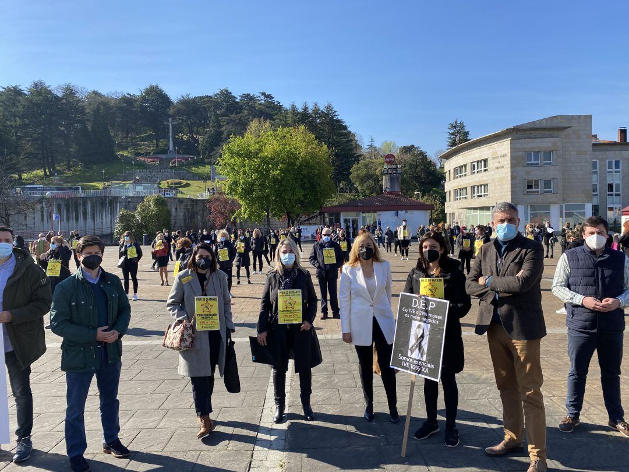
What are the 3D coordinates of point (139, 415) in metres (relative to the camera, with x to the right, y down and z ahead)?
(-1.91, 1.96, 4.92)

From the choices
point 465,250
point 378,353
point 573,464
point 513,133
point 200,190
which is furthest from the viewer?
point 200,190

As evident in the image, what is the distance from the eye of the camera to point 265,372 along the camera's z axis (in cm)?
626

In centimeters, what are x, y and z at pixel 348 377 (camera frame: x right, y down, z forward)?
(45, 187, 592)

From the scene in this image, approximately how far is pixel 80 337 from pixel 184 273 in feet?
3.54

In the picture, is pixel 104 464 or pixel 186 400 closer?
pixel 104 464

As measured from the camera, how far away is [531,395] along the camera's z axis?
3652mm

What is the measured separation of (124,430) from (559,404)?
4614 millimetres

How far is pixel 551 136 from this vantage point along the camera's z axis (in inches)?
1784

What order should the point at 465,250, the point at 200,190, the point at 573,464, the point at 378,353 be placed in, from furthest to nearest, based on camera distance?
the point at 200,190 > the point at 465,250 > the point at 378,353 > the point at 573,464

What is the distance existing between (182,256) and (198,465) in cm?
600

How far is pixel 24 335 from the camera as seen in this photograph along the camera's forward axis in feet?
13.5

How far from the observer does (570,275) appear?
446 centimetres

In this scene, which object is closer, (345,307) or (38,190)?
(345,307)

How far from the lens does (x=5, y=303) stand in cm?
402

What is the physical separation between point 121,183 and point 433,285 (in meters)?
83.7

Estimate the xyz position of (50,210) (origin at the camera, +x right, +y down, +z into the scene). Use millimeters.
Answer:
(-28690, -2752, 48875)

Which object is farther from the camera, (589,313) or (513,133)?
(513,133)

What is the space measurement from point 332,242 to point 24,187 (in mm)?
62092

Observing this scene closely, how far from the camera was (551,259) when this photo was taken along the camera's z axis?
22.2 meters

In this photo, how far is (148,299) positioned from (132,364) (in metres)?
6.41

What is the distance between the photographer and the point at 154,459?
3.96 m

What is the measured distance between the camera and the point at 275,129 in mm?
73312
